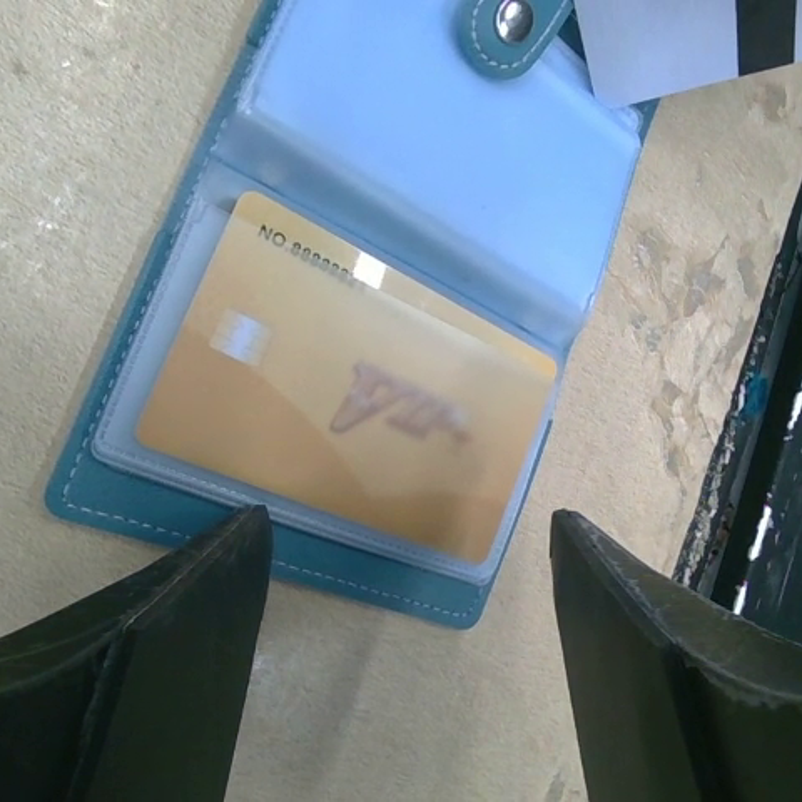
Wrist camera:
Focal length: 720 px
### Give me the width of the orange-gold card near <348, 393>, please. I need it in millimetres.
roughly 54 mm

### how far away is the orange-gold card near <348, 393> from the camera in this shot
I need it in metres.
Depth: 0.153 m.

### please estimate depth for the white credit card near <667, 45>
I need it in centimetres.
Roughly 17.2 cm from the viewpoint.

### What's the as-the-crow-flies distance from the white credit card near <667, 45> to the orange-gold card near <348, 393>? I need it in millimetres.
~114 mm

